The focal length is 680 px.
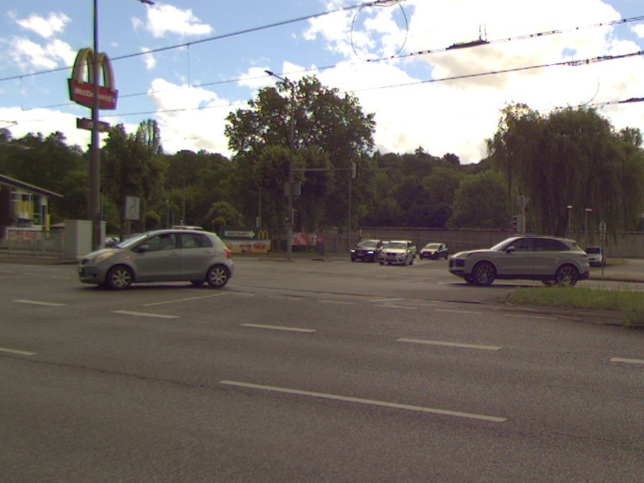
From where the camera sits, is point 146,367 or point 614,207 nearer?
point 146,367

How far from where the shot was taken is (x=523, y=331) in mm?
10045

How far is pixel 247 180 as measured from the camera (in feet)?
222

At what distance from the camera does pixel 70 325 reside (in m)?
11.0

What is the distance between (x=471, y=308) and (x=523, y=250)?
1010cm

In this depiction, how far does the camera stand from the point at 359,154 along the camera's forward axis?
70.3 m

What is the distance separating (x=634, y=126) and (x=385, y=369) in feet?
211

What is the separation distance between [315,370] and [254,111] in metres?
61.6

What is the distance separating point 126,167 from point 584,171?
37.3 metres

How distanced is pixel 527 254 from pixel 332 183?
40491 mm

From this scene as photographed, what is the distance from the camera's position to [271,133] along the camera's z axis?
65.1 meters

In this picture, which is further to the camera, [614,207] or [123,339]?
[614,207]

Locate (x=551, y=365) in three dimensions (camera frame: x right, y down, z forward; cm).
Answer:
(262, 137, 748)

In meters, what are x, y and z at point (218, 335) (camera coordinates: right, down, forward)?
(-1.40, 1.26, 9.89)

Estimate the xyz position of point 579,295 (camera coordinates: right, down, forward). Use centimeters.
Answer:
(603, 122, 1523)

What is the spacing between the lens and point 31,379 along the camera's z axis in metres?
7.30

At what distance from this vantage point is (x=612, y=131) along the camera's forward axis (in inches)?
2511

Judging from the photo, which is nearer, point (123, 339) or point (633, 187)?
point (123, 339)

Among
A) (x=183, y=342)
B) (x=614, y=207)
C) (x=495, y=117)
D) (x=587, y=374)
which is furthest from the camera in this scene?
(x=495, y=117)

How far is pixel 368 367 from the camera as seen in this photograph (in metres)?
7.61

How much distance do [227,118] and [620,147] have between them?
124 feet

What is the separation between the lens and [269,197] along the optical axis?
5622cm

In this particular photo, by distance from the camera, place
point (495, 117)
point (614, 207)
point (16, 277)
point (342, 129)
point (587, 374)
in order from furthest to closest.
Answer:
1. point (342, 129)
2. point (495, 117)
3. point (614, 207)
4. point (16, 277)
5. point (587, 374)
